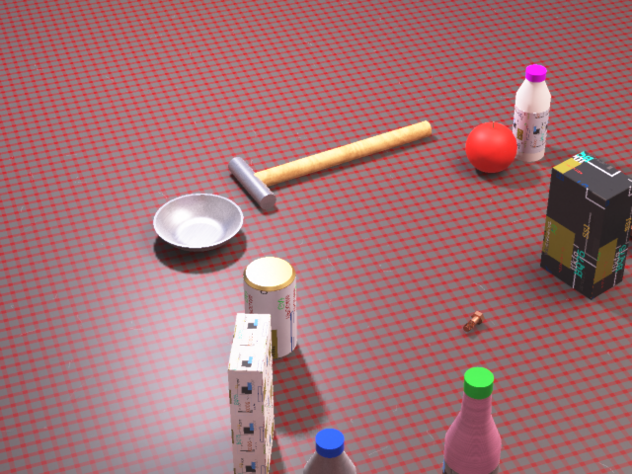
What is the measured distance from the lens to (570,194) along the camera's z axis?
1.803 meters

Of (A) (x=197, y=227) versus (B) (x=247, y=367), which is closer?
(B) (x=247, y=367)

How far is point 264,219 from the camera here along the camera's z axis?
6.573 ft

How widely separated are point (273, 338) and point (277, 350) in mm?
22

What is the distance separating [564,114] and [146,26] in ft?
2.519

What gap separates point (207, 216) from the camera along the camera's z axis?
6.555ft

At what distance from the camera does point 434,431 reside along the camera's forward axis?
1.664 metres

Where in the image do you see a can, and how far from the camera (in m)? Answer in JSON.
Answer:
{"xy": [274, 299], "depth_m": 1.700}

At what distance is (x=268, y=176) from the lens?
2051 millimetres

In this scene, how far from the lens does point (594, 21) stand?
246.9 centimetres

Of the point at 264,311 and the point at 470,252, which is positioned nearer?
the point at 264,311

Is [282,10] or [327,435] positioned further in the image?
[282,10]

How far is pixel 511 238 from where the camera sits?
1.965m

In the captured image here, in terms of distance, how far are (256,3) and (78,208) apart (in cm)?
68.0

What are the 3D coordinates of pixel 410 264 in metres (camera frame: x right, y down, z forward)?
(0.132, 0.038, 1.920)

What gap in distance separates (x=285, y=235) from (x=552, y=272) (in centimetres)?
38.2

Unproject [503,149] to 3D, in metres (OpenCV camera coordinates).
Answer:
(0.280, -0.131, 2.048)

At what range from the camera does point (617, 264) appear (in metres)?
1.854
